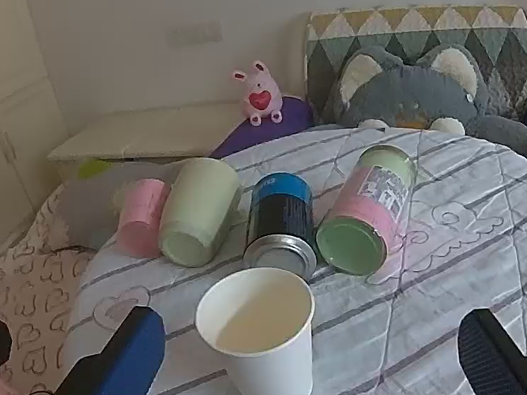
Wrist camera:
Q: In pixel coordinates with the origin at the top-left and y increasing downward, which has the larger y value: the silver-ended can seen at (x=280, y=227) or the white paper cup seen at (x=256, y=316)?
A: The white paper cup.
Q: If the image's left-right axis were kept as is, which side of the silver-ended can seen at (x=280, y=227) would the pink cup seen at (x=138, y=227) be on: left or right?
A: Left.
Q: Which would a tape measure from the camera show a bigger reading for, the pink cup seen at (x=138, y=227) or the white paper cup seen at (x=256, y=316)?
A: The pink cup.
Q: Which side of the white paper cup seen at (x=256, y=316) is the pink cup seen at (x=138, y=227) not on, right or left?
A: Right.
